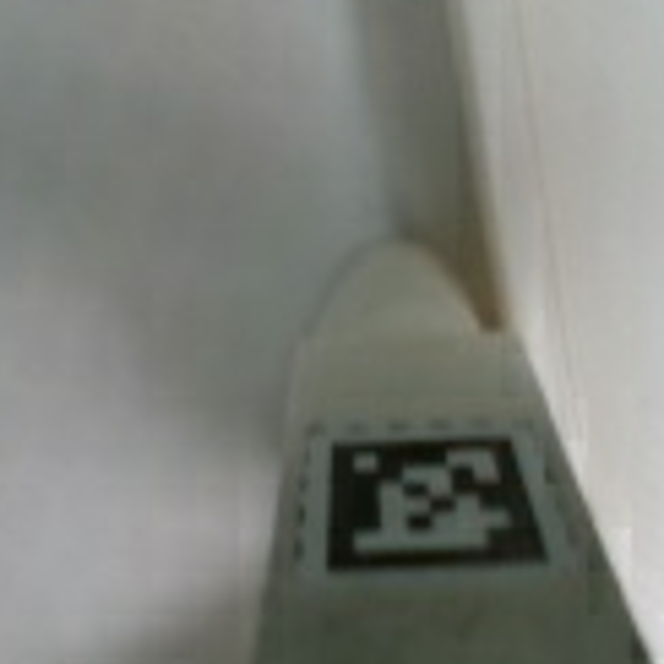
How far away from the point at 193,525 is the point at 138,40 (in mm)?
49

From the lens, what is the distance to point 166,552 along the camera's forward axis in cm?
16.1

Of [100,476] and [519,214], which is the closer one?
[519,214]

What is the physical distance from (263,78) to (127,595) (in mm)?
60

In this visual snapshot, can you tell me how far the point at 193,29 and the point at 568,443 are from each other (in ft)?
0.238

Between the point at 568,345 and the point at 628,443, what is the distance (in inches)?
0.51

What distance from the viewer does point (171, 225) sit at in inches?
5.99

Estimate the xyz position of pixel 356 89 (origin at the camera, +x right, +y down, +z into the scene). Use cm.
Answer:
(0.4, -2.3, 14.8)

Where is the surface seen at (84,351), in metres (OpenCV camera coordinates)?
(-0.044, 0.002, 0.156)

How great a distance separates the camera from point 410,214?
150 mm

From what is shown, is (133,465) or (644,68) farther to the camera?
(133,465)

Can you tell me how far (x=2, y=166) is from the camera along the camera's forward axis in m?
0.151

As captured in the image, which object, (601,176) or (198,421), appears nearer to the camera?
(601,176)

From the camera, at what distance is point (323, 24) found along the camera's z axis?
0.147 meters

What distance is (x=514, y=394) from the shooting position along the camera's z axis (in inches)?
3.81

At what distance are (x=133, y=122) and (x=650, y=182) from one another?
0.084m

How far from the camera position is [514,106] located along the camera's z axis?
120 millimetres

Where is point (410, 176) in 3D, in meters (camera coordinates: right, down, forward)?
(0.014, -0.015, 0.150)

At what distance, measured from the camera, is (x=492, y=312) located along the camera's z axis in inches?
5.36

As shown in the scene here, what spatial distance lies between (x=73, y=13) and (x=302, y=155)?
0.040m

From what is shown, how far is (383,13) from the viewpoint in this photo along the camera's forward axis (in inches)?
5.75
